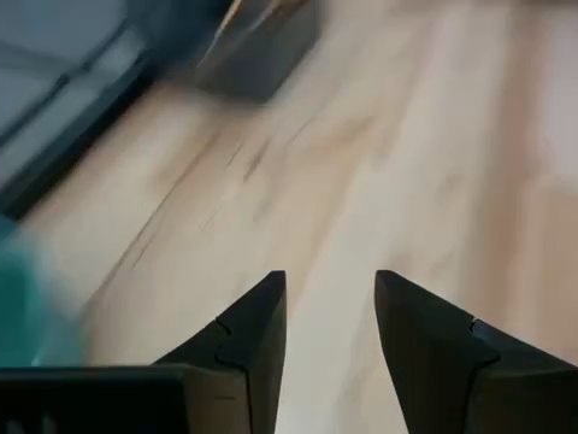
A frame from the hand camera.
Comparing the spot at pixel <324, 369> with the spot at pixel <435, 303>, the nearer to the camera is the spot at pixel <435, 303>.
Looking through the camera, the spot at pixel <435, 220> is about 283 mm away.
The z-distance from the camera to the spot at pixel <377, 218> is 288 mm.
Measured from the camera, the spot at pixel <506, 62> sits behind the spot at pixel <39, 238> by 87 mm.
